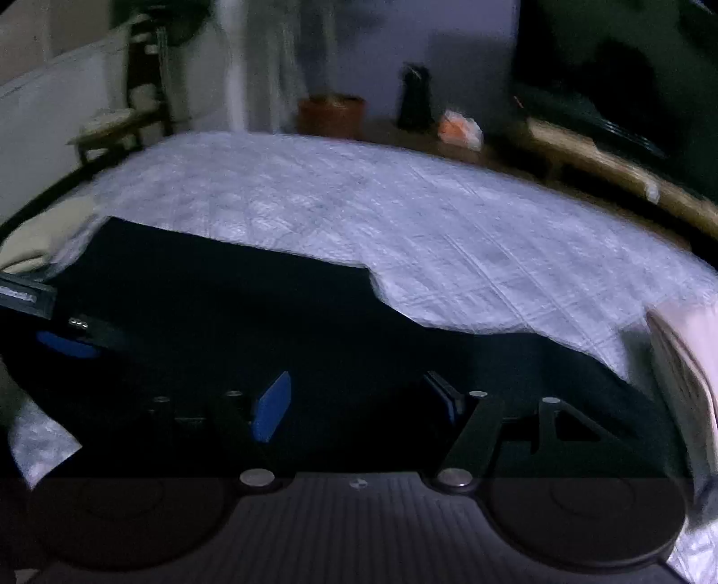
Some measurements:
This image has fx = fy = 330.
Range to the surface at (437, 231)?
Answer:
348 millimeters
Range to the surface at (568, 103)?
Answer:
718 millimeters
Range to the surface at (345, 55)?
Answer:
1125 millimeters
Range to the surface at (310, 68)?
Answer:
1160 millimeters
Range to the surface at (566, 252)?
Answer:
337 millimeters
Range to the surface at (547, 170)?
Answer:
777 millimeters
